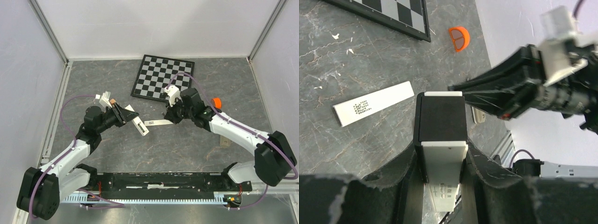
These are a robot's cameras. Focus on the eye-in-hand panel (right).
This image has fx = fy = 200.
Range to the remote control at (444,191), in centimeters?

That's 13.7 centimeters.

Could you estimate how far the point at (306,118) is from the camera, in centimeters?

The depth is 22.0 centimeters.

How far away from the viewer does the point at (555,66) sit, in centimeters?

22.8 centimeters or so.

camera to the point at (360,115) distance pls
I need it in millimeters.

274 millimeters or so.

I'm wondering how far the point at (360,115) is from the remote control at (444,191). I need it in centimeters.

Roughly 18.7 centimeters in a straight line.

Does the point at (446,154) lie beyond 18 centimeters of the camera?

nope

